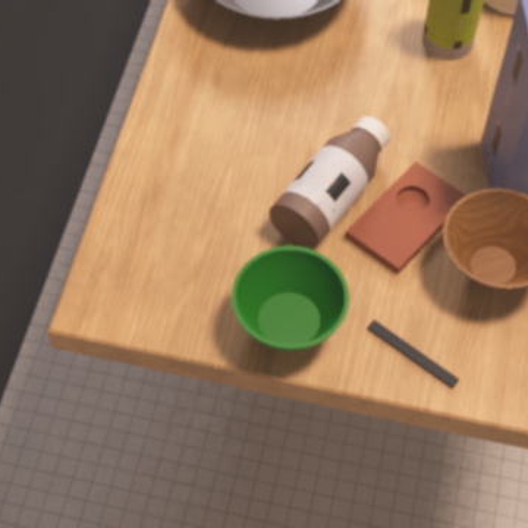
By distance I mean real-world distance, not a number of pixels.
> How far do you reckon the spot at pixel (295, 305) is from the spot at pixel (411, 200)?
About 13.8 centimeters.
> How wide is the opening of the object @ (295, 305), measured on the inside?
About 7.9 centimeters.
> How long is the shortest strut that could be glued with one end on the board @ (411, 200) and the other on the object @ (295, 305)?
About 5.4 centimeters.
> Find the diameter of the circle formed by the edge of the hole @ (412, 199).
About 2.6 centimeters.
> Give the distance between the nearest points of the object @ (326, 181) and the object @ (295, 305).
About 2.2 centimeters.
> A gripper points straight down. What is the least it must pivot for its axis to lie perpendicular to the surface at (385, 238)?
About 0°.
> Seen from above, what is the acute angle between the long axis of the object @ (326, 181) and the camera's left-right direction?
About 55°.
